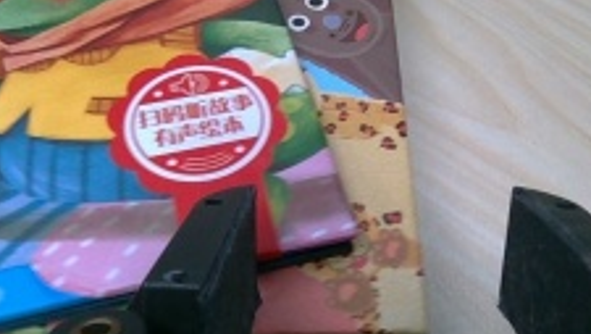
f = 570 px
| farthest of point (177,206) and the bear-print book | the bear-print book |
